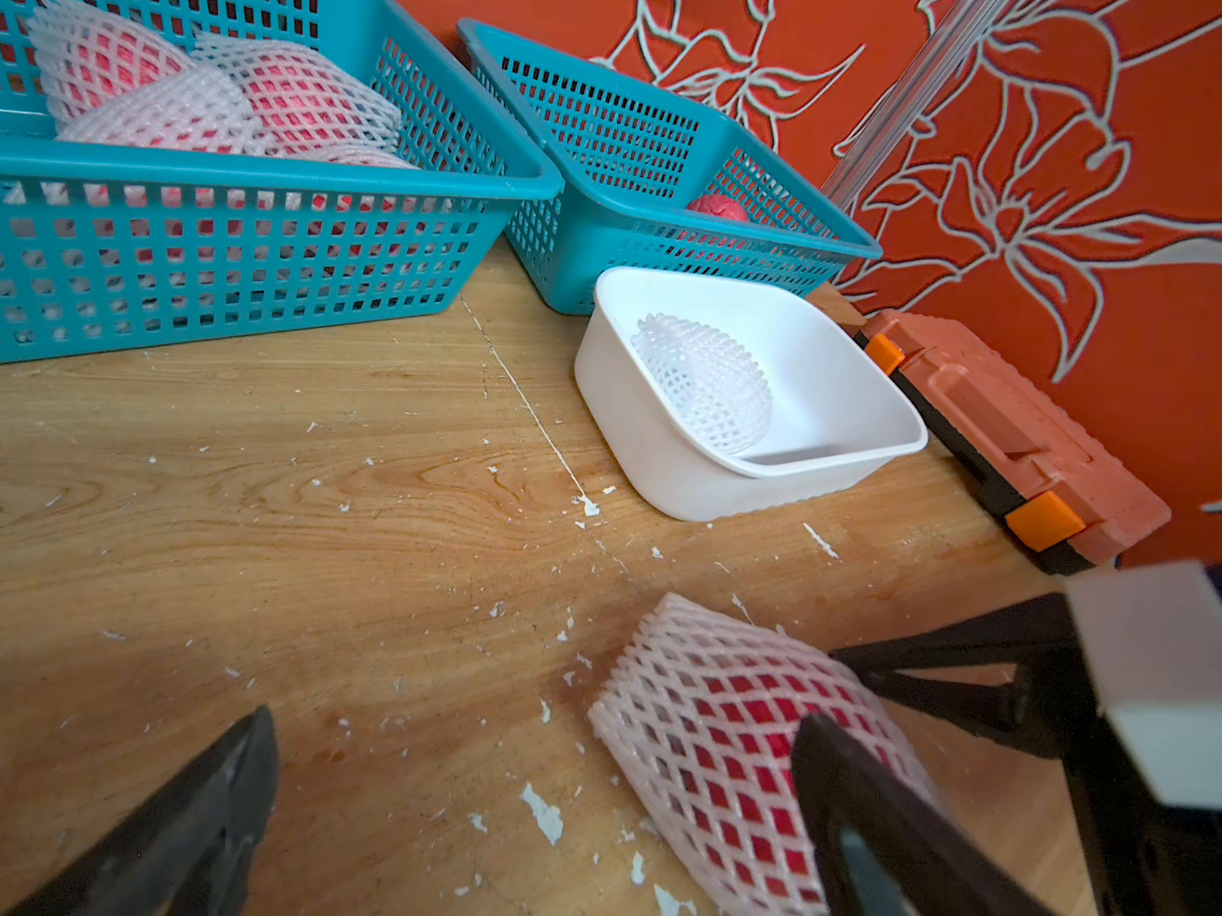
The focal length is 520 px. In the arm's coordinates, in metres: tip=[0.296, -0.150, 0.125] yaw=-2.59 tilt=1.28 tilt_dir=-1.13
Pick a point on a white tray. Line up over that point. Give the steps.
White tray: at (845, 421)
Spot straight below the gripper: (419, 852)
Offset right in the picture ≈ 0.292 m
Offset up in the picture ≈ 0.276 m
Picture right, in the arm's axes = (cos(yaw), sin(yaw)) = (cos(-2.59), sin(-2.59)) = (-0.852, -0.524)
Picture up, in the arm's axes = (-sin(yaw), cos(yaw)) = (0.524, -0.852)
Move = offset right × picture right + offset up × picture up = 0.292 × (-0.852, -0.524) + 0.276 × (0.524, -0.852) = (-0.104, -0.388) m
Target = tip + move = (0.296, -0.150) + (-0.104, -0.388) = (0.192, -0.538) m
Length of the move = √((-0.104)² + (-0.388)²) = 0.402 m
Lined up already (within 0.02 m)? 0.402 ≥ 0.02, so no
